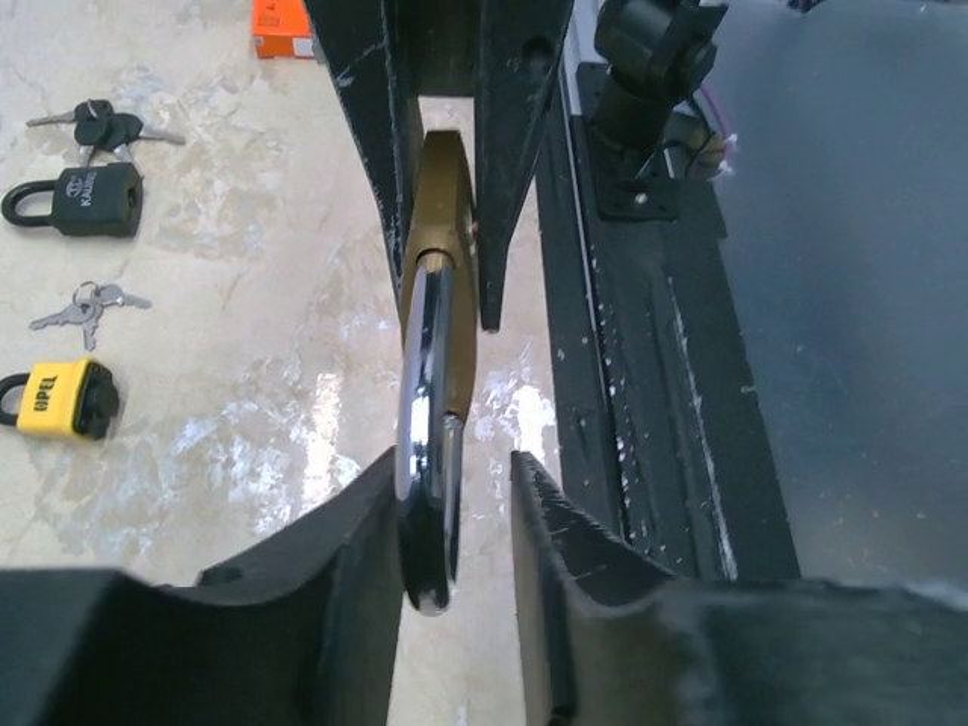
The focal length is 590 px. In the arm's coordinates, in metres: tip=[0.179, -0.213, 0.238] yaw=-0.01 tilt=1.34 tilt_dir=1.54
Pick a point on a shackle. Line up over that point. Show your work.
Shackle: at (428, 439)
Where the gripper would land: (445, 592)
Error right in the image ≈ -0.007 m
Error up in the image ≈ -0.012 m (measured in the arm's xy plane; from this camera angle, the point appears above the landing spot)
Image right, in the arm's axes = (cos(yaw), sin(yaw)) = (cos(-0.01), sin(-0.01)) = (1.000, -0.010)
Image up, in the arm's axes = (-sin(yaw), cos(yaw)) = (0.010, 1.000)
Move = error right · image right + error up · image up = -0.007 · (1.000, -0.010) + (-0.012) · (0.010, 1.000) = (-0.007, -0.012) m
Target = tip + move = (0.179, -0.213) + (-0.007, -0.012) = (0.172, -0.225) m
Length of the move = √((-0.007)² + (-0.012)²) = 0.014 m
Lined up before moving (within 0.02 m)? 0.014 < 0.02, so yes
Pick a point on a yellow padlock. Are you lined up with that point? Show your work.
Yellow padlock: at (58, 401)
Where the gripper would land: (445, 592)
Error right in the image ≈ -0.231 m
Error up in the image ≈ 0.098 m
Image right, in the arm's axes = (cos(yaw), sin(yaw)) = (cos(-0.01), sin(-0.01)) = (1.000, -0.010)
Image up, in the arm's axes = (-sin(yaw), cos(yaw)) = (0.010, 1.000)
Move = error right · image right + error up · image up = -0.231 · (1.000, -0.010) + 0.098 · (0.010, 1.000) = (-0.230, 0.100) m
Target = tip + move = (0.179, -0.213) + (-0.230, 0.100) = (-0.051, -0.113) m
Length of the move = √((-0.230)² + 0.100²) = 0.251 m
Lined up (within 0.02 m)? 0.251 ≥ 0.02, so no
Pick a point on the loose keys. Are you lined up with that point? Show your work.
Loose keys: at (88, 309)
Where the gripper would land: (445, 592)
Error right in the image ≈ -0.252 m
Error up in the image ≈ 0.178 m
Image right, in the arm's axes = (cos(yaw), sin(yaw)) = (cos(-0.01), sin(-0.01)) = (1.000, -0.010)
Image up, in the arm's axes = (-sin(yaw), cos(yaw)) = (0.010, 1.000)
Move = error right · image right + error up · image up = -0.252 · (1.000, -0.010) + 0.178 · (0.010, 1.000) = (-0.250, 0.181) m
Target = tip + move = (0.179, -0.213) + (-0.250, 0.181) = (-0.071, -0.032) m
Length of the move = √((-0.250)² + 0.181²) = 0.309 m
Lined up (within 0.02 m)? 0.309 ≥ 0.02, so no
